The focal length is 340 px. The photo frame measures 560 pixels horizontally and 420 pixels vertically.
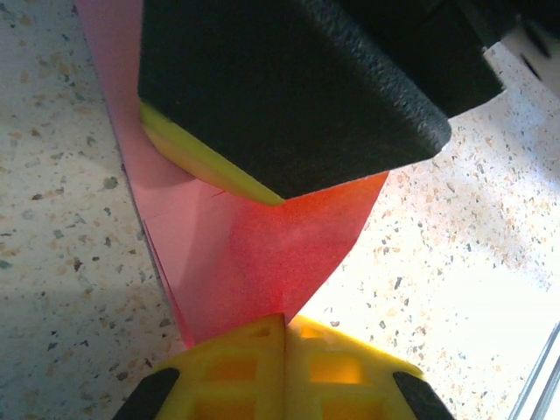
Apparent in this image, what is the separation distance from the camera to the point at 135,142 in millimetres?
96

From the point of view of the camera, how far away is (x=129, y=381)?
3.58 inches

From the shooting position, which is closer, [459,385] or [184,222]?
[184,222]

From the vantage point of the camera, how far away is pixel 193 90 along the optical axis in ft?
0.187

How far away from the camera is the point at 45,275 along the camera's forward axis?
8.4 cm

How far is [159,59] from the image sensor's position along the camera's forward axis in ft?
0.175

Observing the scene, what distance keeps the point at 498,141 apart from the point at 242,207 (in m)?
0.155

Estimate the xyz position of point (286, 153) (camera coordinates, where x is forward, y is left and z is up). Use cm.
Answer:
(6.6, -0.1, 1.1)

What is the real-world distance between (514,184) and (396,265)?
3.86 inches

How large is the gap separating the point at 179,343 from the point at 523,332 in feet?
0.578

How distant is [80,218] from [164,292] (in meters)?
0.030

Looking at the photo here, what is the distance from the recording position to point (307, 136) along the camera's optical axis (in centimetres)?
6.2

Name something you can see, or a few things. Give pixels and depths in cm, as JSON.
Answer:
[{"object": "paper", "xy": [262, 262], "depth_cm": 9.7}]

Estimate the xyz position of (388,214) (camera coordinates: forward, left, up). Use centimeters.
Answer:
(13.9, -4.4, -0.2)

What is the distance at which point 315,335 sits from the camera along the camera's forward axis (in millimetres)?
79

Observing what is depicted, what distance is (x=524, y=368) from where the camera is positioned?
173mm

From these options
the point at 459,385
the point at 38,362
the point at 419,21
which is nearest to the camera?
the point at 419,21
